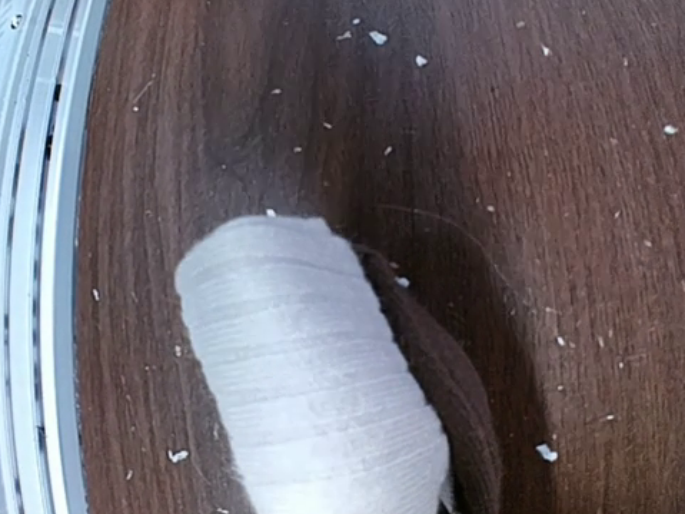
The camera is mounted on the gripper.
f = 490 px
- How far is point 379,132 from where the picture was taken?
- Point 379,132 sits about 4.4in away.
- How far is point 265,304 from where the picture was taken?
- Point 265,304 sits about 2.6in away.
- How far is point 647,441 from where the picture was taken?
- Point 647,441 sits about 3.1in away.
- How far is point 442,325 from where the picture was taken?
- Point 442,325 sits about 4.0in away.
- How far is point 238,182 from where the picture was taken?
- Point 238,182 sits about 5.1in away.
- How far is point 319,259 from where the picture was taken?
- Point 319,259 sits about 2.8in away.
